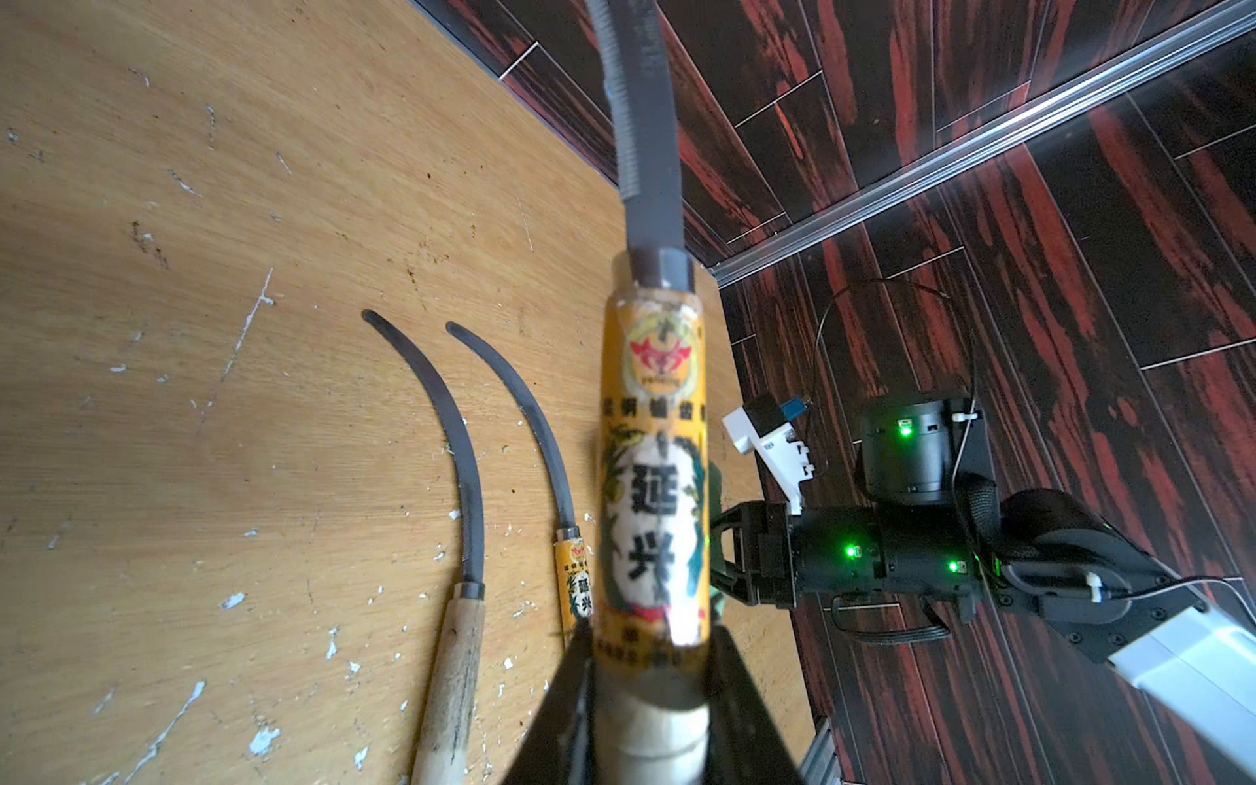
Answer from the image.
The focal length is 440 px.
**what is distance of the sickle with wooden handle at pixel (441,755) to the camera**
The image puts the sickle with wooden handle at pixel (441,755) at a depth of 20.8cm.

